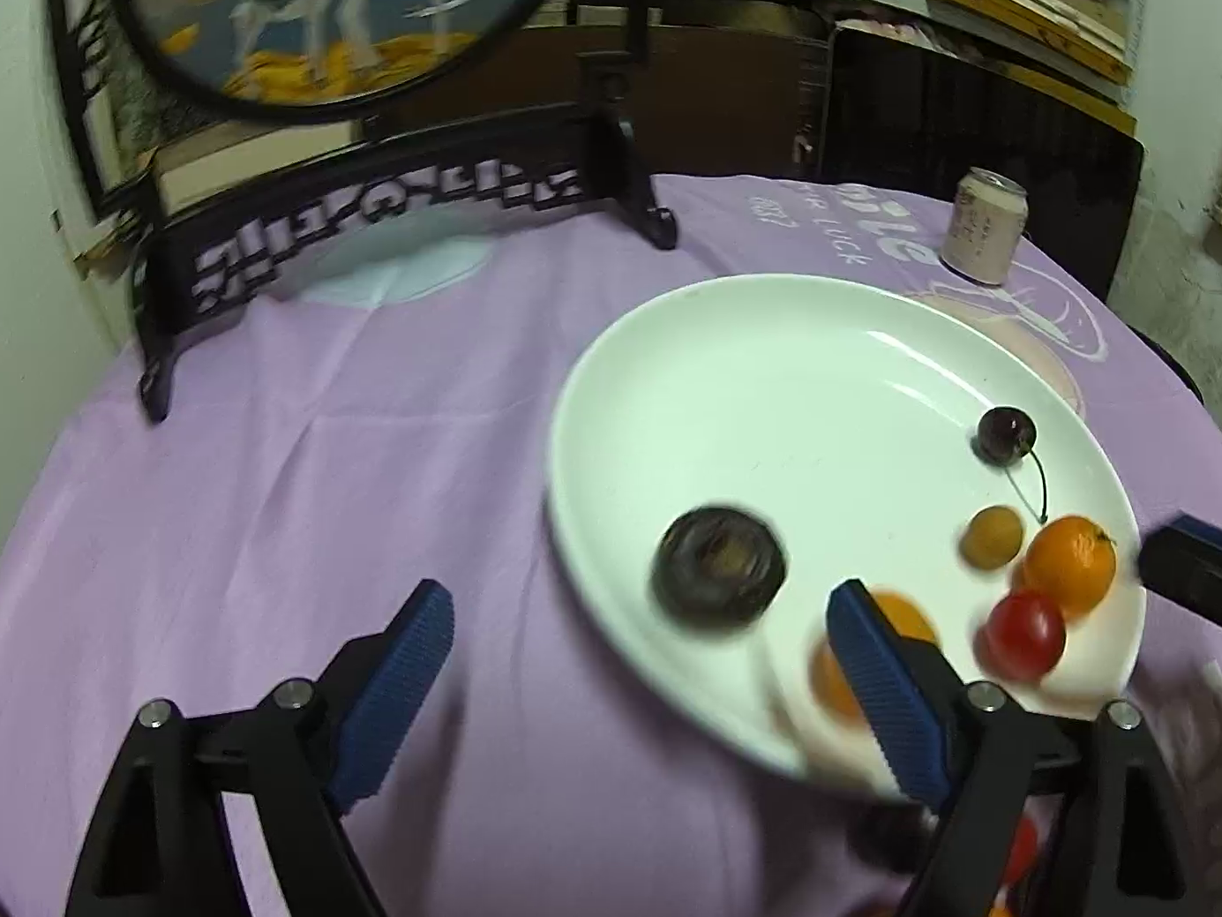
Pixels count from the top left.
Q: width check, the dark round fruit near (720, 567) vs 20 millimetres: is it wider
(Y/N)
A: Y
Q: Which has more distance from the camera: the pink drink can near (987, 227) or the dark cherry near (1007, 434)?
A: the pink drink can
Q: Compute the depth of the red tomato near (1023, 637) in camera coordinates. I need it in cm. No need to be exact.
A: approx. 13 centimetres
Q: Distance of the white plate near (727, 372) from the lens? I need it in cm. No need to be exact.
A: approx. 25 centimetres
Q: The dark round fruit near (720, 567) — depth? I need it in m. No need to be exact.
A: approx. 0.15 metres
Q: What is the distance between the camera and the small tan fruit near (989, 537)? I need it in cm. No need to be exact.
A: approx. 17 centimetres
